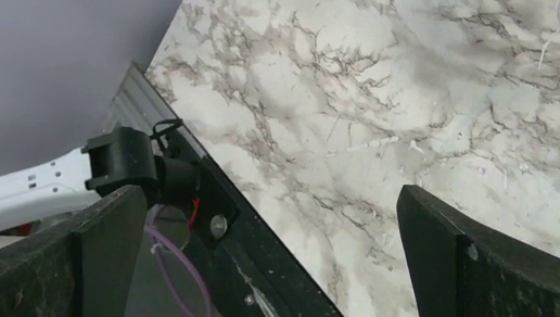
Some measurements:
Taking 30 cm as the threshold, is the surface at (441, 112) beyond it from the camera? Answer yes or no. Yes.
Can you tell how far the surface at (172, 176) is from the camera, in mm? 598 mm.
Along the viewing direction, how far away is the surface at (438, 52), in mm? 442 mm.
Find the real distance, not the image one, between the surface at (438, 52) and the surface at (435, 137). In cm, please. 8.2 cm.
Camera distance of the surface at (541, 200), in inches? 14.4 in.
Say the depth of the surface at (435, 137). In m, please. 0.432 m.
